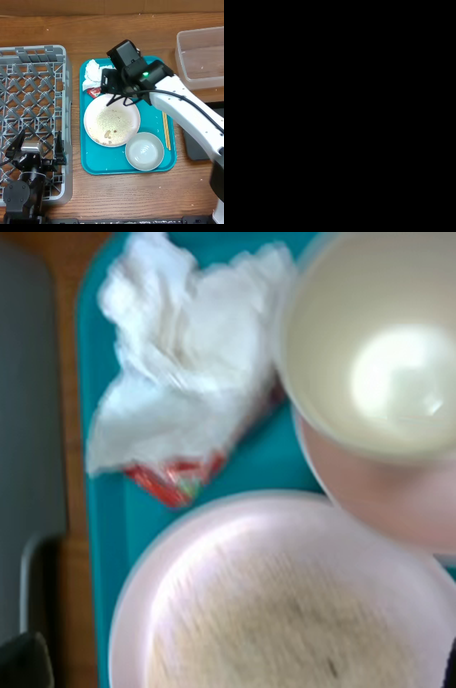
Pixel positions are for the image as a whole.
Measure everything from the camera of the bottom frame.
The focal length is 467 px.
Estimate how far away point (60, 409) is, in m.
0.275
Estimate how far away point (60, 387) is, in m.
0.276
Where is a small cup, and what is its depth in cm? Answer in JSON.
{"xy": [414, 338], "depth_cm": 19.9}
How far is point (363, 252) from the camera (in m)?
0.140
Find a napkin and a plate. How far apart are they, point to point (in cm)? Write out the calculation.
Napkin: at (185, 347), depth: about 22.2 cm
Plate: at (293, 634), depth: about 22.7 cm
Offset in the image plane: about 14.8 cm
Depth offset = 22.7 - 22.2 = 0.5 cm
Distance = sqrt(offset in the image plane^2 + depth offset^2) = sqrt(14.8^2 + 0.5^2) = 14.8 cm
